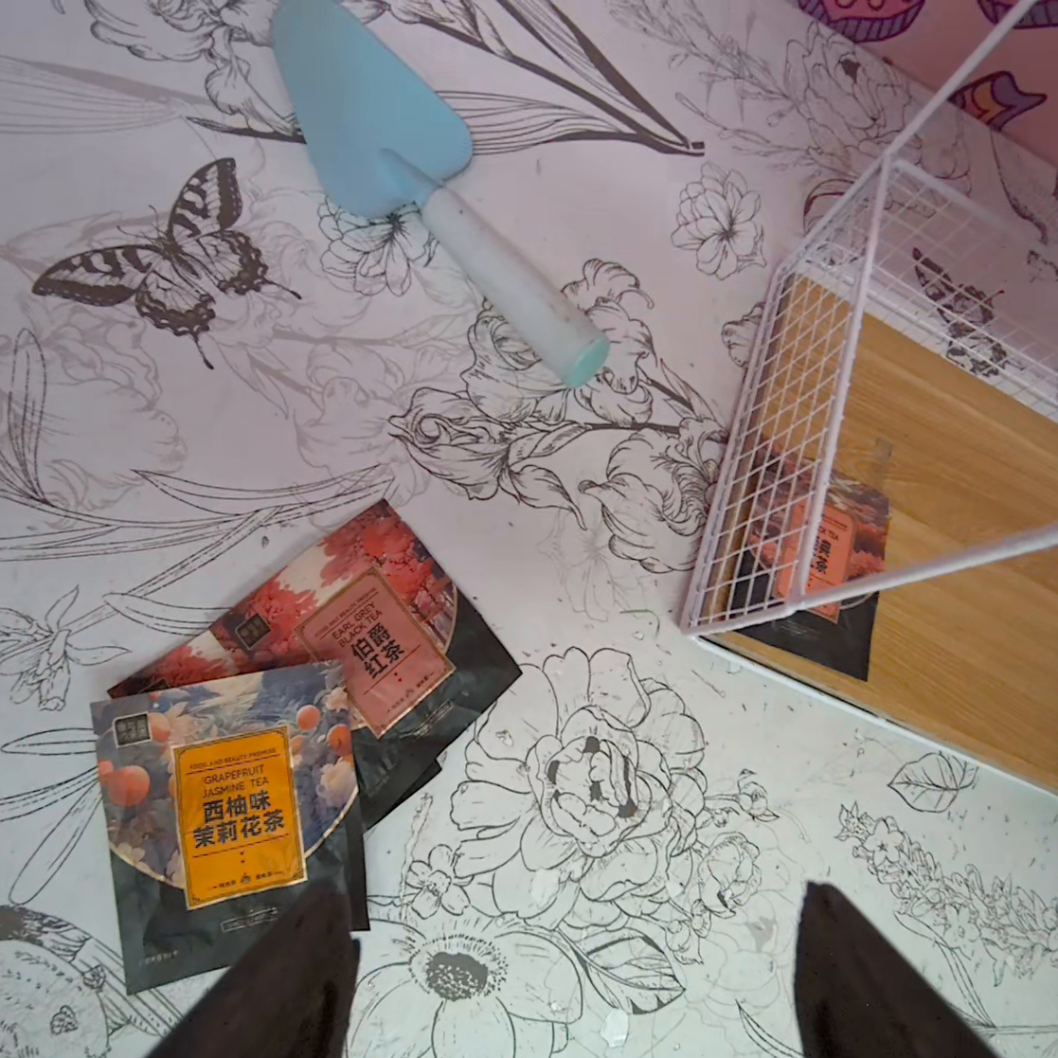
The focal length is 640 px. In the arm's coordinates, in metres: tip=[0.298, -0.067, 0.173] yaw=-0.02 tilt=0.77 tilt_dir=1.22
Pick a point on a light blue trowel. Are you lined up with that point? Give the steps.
Light blue trowel: pixel (389, 144)
Going straight down, the gripper lands at: (449, 804)
Offset right in the picture ≈ -0.040 m
Offset up in the picture ≈ 0.269 m
Picture right, in the arm's axes = (cos(yaw), sin(yaw)) = (cos(-0.02), sin(-0.02)) = (1.000, -0.020)
Picture up, in the arm's axes = (-sin(yaw), cos(yaw)) = (0.020, 1.000)
Move = offset right * picture right + offset up * picture up = -0.040 * (1.000, -0.020) + 0.269 * (0.020, 1.000) = (-0.035, 0.270) m
New position = tip + move = (0.298, -0.067) + (-0.035, 0.270) = (0.263, 0.203) m
Distance to move = sqrt((-0.035)^2 + 0.270^2) = 0.272 m
Lined up (within 0.02 m)? 0.272 >= 0.02, so no
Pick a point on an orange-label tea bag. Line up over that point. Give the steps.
Orange-label tea bag: pixel (231, 775)
Going straight down, the gripper lands at: (449, 804)
Offset right in the picture ≈ -0.076 m
Offset up in the picture ≈ 0.012 m
Picture right, in the arm's axes = (cos(yaw), sin(yaw)) = (cos(-0.02), sin(-0.02)) = (1.000, -0.020)
Picture up, in the arm's axes = (-sin(yaw), cos(yaw)) = (0.020, 1.000)
Move = offset right * picture right + offset up * picture up = -0.076 * (1.000, -0.020) + 0.012 * (0.020, 1.000) = (-0.076, 0.014) m
New position = tip + move = (0.298, -0.067) + (-0.076, 0.014) = (0.222, -0.053) m
Distance to move = sqrt((-0.076)^2 + 0.014^2) = 0.077 m
Lined up to begin with (within 0.02 m)? 0.077 >= 0.02, so no
